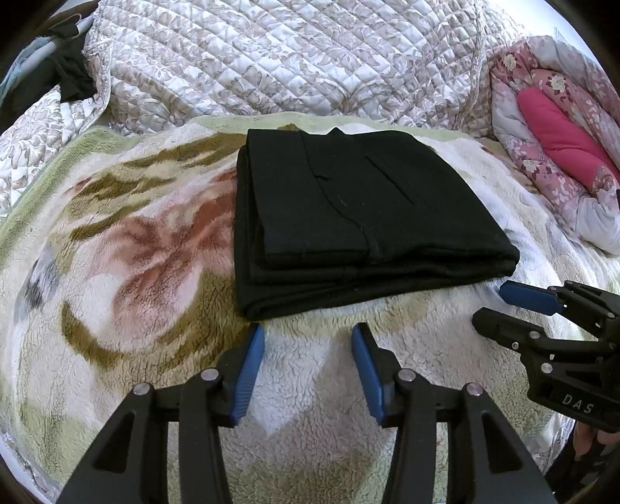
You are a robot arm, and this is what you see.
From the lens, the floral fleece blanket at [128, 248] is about 16 cm away.
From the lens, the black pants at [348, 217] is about 13 cm away.
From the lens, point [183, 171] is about 23 cm away.
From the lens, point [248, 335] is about 10 cm away.
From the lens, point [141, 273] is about 15 cm away.
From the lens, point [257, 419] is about 9 cm away.
